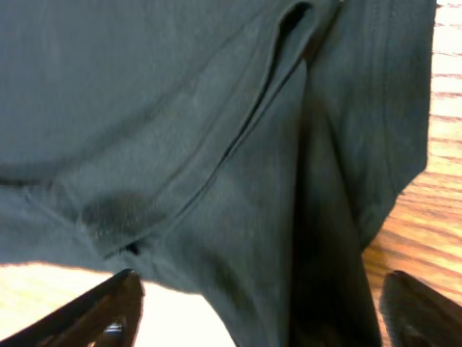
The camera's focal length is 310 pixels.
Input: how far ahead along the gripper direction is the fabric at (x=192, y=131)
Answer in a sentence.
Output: The approach-axis offset between the TCP and the fabric is 0.089 m.
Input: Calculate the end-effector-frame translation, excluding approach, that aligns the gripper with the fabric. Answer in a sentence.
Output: To face the fabric head-on, the hand should translate 0.037 m left and 0.021 m up.
